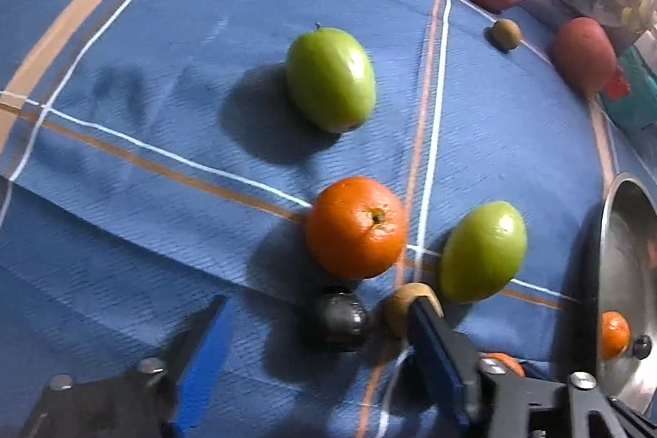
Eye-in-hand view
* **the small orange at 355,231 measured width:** 37 mm.
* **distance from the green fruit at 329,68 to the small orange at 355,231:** 67 mm.
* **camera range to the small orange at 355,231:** 112 mm.
